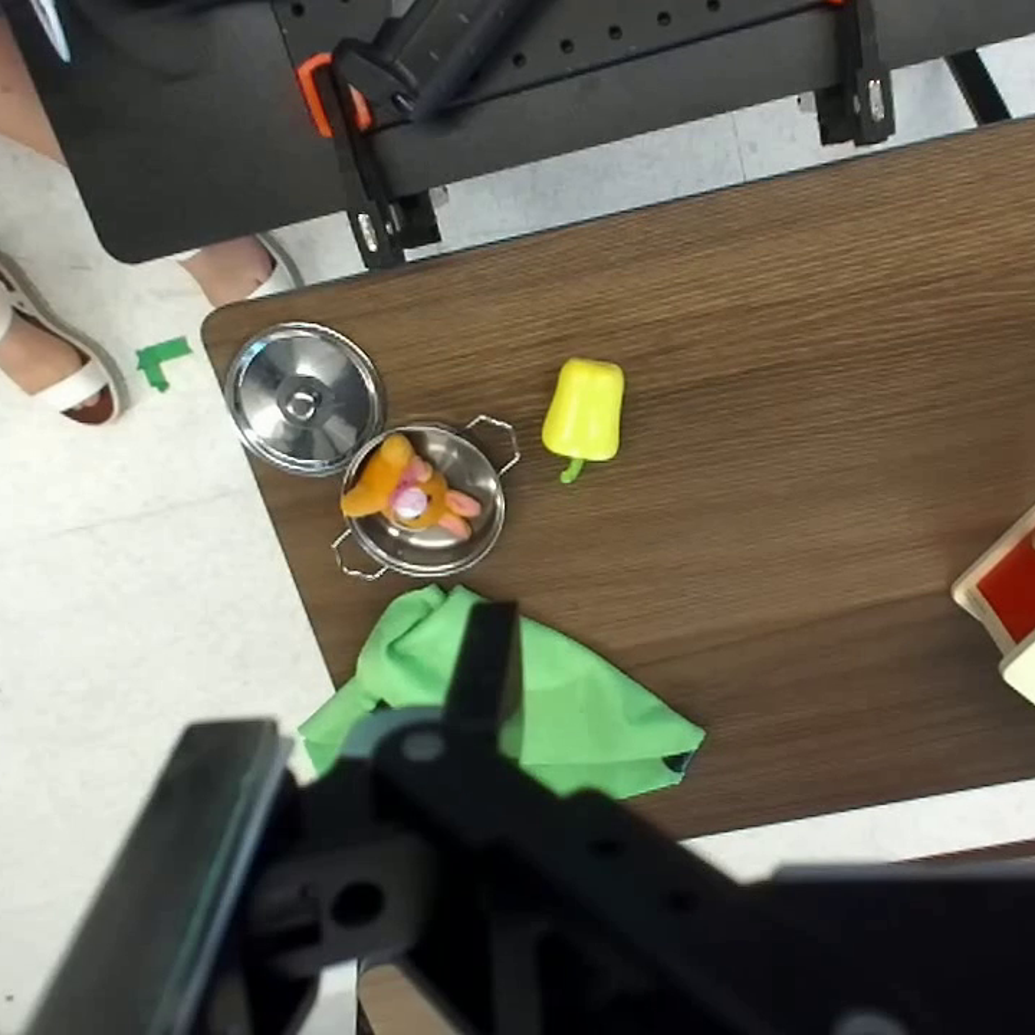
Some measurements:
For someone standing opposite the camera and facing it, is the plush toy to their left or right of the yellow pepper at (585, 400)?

right

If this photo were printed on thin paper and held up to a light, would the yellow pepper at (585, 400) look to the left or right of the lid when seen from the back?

left

